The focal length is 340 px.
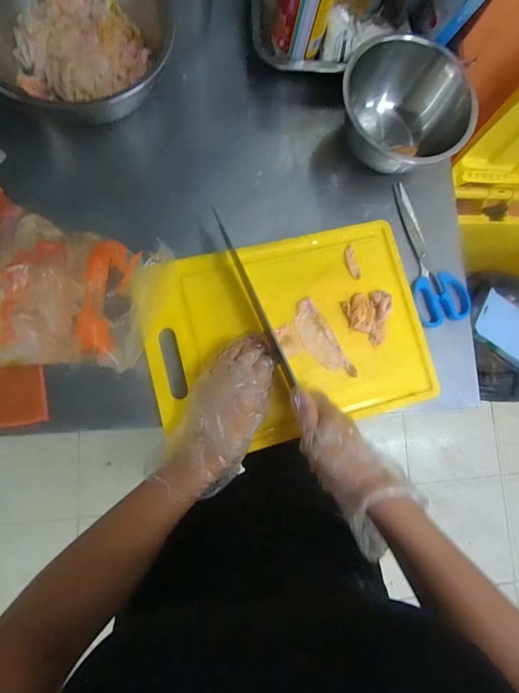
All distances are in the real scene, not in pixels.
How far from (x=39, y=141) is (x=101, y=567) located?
53.4 cm

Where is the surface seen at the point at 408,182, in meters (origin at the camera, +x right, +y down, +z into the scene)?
(0.211, -0.231, 0.479)

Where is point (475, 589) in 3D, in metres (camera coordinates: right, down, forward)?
(0.170, 0.191, 0.266)

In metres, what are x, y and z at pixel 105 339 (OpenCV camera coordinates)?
(-0.144, -0.007, 0.316)

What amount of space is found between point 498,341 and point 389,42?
610 millimetres

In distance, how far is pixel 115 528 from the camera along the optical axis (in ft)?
1.003

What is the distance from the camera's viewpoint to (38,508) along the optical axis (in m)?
1.098

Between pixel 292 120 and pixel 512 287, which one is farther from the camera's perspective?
pixel 512 287

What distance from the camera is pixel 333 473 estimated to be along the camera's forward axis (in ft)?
1.019

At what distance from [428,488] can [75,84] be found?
4.863 ft

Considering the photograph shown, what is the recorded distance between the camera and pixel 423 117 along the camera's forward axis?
0.451 metres

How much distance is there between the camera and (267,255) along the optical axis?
1.409ft

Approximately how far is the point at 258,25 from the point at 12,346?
51.1 centimetres

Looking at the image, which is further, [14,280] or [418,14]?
[418,14]

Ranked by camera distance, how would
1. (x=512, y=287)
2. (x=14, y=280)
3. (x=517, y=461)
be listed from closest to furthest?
(x=14, y=280)
(x=512, y=287)
(x=517, y=461)

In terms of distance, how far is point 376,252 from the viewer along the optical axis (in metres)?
0.454

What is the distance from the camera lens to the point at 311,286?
43.5 centimetres

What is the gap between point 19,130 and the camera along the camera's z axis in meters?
0.469

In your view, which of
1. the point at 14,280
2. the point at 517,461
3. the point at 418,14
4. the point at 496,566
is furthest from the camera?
the point at 517,461

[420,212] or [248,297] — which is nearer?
[248,297]

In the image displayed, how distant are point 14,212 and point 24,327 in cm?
15.8

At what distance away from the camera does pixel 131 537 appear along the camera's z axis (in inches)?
12.03

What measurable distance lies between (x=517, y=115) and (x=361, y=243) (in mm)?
471
